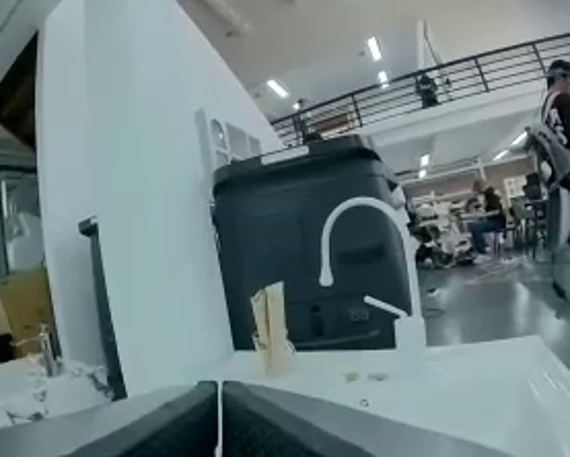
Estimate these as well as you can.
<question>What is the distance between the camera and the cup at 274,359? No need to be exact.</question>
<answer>26 inches</answer>
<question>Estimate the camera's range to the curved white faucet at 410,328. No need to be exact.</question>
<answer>22 inches</answer>
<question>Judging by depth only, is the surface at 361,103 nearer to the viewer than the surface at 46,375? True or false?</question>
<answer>false</answer>
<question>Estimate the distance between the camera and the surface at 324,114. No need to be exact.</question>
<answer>224 inches</answer>
